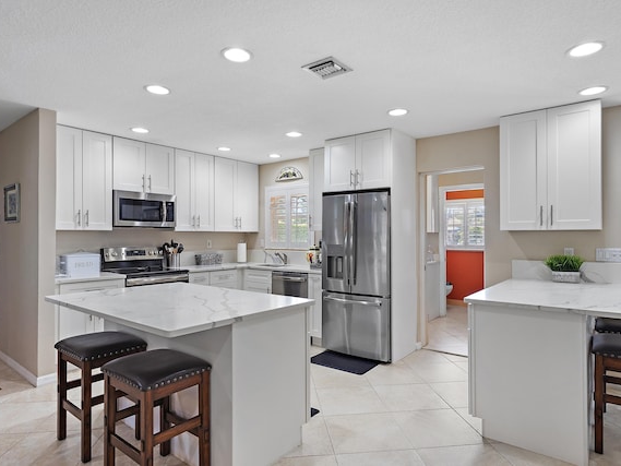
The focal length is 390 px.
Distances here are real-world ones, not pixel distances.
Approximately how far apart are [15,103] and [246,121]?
1.91 meters

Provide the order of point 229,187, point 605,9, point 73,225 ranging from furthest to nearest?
point 229,187, point 73,225, point 605,9

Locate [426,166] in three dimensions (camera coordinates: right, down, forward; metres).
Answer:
(1.31, -0.75, 4.40)

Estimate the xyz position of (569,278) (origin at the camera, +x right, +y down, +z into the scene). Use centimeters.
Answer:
(217, 38, 325)

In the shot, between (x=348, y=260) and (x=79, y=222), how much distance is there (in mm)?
2835

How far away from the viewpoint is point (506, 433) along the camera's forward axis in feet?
8.06

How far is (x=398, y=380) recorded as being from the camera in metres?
3.58

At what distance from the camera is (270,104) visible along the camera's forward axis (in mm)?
3283

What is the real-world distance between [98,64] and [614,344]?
365cm

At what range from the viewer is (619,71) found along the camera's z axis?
2.57m

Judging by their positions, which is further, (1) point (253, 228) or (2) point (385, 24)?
(1) point (253, 228)

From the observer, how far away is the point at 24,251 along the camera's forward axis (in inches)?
145

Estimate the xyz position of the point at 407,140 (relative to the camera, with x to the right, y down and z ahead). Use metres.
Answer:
(1.07, -1.02, 4.29)

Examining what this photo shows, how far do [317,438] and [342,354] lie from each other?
5.88 feet

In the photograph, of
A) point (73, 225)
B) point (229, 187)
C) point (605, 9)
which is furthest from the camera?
point (229, 187)

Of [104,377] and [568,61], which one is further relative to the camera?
[568,61]

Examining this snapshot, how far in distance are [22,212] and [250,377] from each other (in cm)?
306

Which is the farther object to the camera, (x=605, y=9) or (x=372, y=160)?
(x=372, y=160)

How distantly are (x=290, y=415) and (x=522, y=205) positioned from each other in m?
2.64

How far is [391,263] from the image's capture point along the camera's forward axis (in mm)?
4022

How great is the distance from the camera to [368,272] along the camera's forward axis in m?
4.12

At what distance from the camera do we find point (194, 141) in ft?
15.2

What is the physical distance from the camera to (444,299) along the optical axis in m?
6.24
